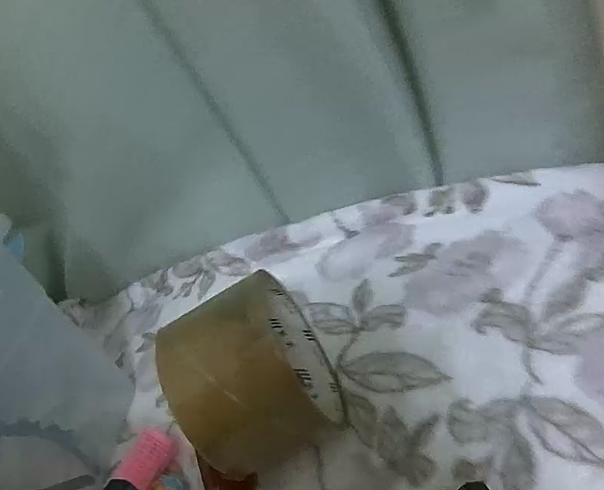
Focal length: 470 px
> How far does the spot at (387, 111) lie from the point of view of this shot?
0.271 m
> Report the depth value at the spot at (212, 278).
0.377 m
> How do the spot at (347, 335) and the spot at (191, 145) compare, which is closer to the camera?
the spot at (347, 335)
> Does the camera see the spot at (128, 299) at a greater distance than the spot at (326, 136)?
yes
